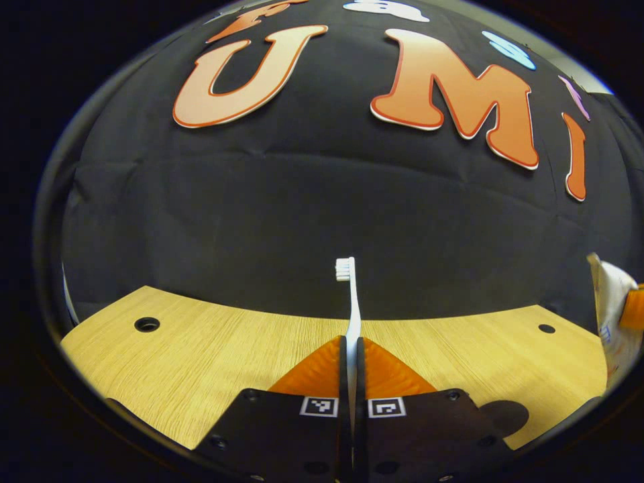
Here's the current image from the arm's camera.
Is the point at column 369, row 372 less than 50 mm out from the lens?
[a] Yes [b] No
Answer:
[b]
What is the distance between the camera and the point at column 461, row 273?
[a] 733 mm [b] 375 mm
Answer:
[b]
the point at column 211, row 255 vs the point at column 337, row 166, which is further away
[a] the point at column 211, row 255 [b] the point at column 337, row 166
Answer:
[a]
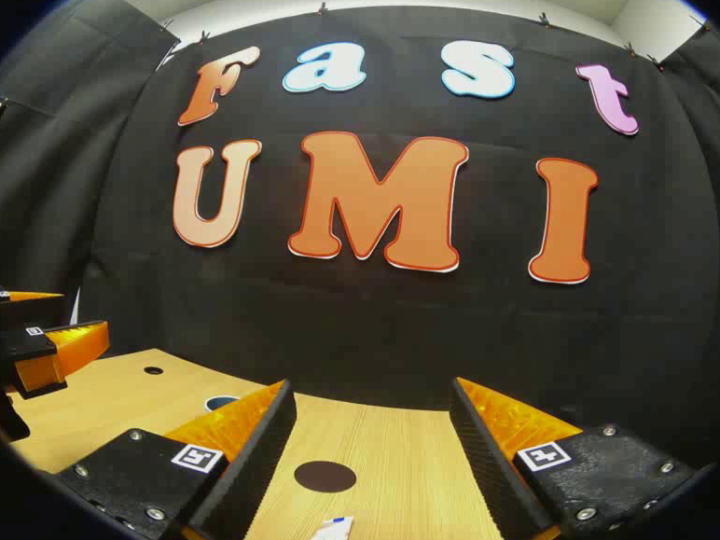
Is the point at column 441, row 461 less than 920 mm out from the lens?
[a] No [b] Yes
Answer:
[b]
What is the distance between the camera and the point at column 580, row 275?
[a] 477 mm [b] 740 mm
Answer:
[a]
the point at column 177, row 258 vs the point at column 190, row 429, which is further away
[a] the point at column 190, row 429 [b] the point at column 177, row 258
Answer:
[b]
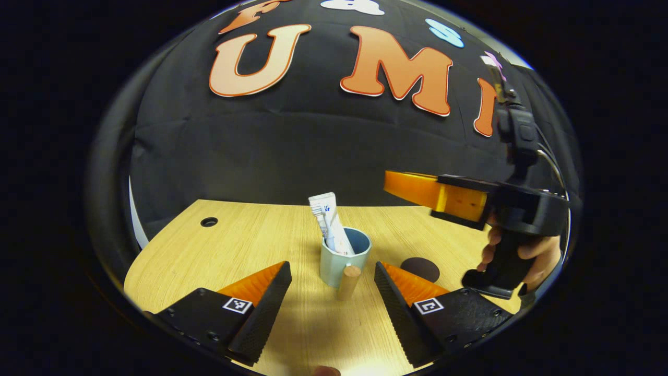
Is the point at column 214, row 87 less than 700 mm out from the lens?
[a] No [b] Yes
Answer:
[b]
What is the distance between the camera and the point at column 418, row 147?
[a] 733 mm [b] 504 mm [c] 346 mm
Answer:
[b]
the point at column 365, row 180 vs the point at column 230, row 266, which is further away
[a] the point at column 230, row 266 [b] the point at column 365, row 180
Answer:
[b]
